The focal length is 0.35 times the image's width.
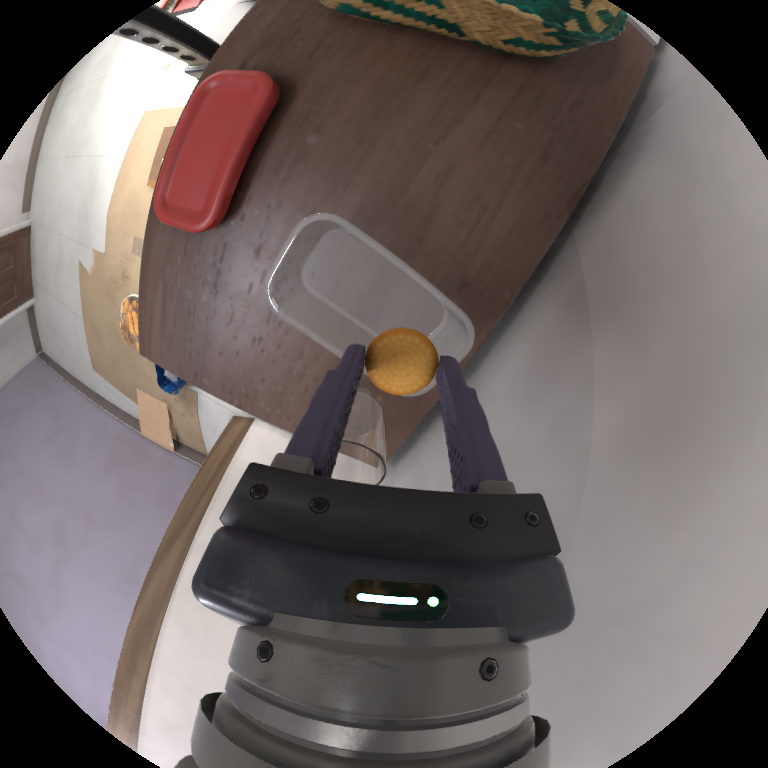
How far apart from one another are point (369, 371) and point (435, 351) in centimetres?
4.3

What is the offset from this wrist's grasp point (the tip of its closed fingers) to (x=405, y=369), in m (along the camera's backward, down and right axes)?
(0.003, 0.005, 0.002)

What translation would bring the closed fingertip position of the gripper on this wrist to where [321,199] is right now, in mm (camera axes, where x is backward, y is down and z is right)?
(-25, -148, -66)

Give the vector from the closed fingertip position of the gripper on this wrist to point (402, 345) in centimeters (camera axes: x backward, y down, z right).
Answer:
(1.0, -0.9, 0.0)

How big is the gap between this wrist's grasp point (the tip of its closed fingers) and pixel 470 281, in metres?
0.12

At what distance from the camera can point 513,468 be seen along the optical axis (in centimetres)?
17.1

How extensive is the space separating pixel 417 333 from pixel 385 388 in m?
0.04

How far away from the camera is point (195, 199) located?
16.4 cm

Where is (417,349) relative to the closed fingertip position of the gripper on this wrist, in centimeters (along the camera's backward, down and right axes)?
(1.0, -0.7, 0.9)

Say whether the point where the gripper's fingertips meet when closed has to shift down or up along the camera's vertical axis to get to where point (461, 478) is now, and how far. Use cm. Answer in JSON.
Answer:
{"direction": "down", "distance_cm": 4.7}

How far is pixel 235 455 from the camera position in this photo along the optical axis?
1.19 m

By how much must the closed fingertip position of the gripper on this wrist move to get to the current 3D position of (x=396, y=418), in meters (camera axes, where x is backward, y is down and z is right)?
(-0.157, 0.056, 0.004)

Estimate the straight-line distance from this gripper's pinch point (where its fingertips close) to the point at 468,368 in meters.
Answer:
0.16

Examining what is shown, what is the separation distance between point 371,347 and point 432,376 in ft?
0.14

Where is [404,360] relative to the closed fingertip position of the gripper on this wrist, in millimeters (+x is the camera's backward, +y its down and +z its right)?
(6, 0, 1)

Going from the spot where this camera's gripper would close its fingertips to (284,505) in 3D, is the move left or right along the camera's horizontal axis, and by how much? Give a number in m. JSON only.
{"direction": "left", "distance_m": 0.033}

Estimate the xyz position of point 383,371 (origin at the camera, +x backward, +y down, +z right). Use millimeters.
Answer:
(-167, -8, 0)

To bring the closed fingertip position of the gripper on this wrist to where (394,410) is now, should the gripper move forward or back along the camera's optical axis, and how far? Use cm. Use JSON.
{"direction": "forward", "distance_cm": 15.0}

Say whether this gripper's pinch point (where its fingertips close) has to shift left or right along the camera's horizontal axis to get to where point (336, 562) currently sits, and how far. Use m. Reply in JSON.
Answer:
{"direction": "left", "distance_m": 0.020}

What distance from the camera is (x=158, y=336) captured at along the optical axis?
0.27 m
